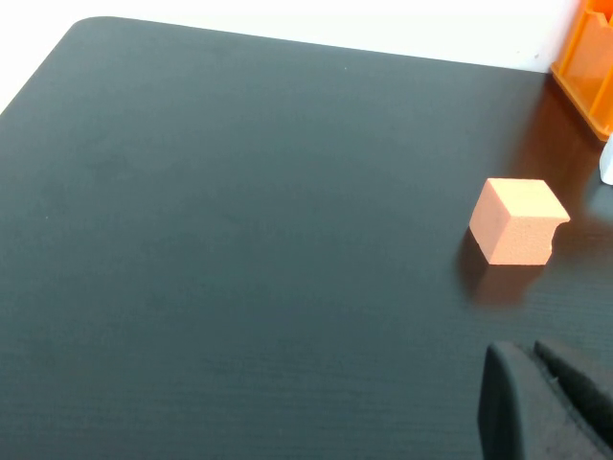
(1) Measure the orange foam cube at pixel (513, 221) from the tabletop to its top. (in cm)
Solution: Approx. 3.7 cm
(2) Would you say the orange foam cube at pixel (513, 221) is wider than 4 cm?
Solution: Yep
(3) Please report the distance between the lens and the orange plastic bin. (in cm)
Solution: Approx. 51.8 cm
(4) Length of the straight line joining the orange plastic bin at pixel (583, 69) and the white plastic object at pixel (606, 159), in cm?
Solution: Approx. 12.7 cm
